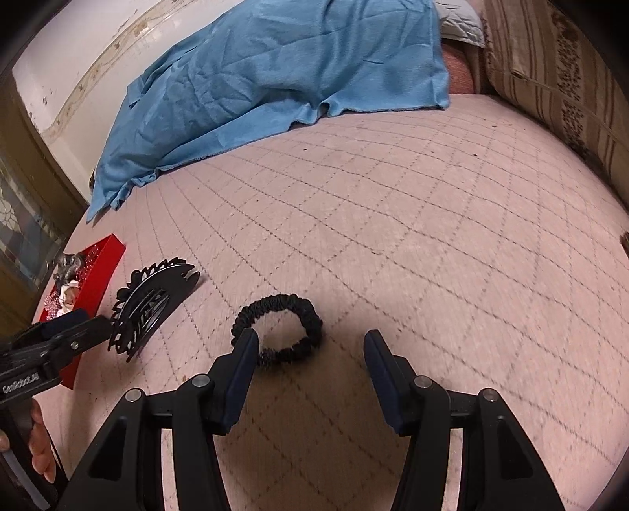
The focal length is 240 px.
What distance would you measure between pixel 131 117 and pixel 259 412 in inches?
33.34

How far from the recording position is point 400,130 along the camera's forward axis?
261 millimetres

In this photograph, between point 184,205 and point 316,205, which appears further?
point 184,205

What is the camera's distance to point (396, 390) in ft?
0.24

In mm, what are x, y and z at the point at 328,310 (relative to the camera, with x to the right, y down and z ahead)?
(11, 24, 149)

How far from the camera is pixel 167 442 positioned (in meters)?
0.11

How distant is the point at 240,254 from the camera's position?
0.21 metres

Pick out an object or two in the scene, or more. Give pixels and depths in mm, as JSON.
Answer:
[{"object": "small black ruffled scrunchie", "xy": [277, 330], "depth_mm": 151}]

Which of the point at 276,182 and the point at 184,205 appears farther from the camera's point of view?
the point at 184,205

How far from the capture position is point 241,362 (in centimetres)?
9.1

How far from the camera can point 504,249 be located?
5.12 inches

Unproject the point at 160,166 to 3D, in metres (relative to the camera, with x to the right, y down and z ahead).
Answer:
(-0.374, -0.264, 0.477)

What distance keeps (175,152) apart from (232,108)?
18.1cm

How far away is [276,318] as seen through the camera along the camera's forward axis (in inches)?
6.15

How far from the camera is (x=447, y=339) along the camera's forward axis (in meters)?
0.11

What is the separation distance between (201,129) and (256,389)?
0.51 m

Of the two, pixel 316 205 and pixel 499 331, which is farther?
pixel 316 205

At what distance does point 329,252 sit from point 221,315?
9.4 centimetres
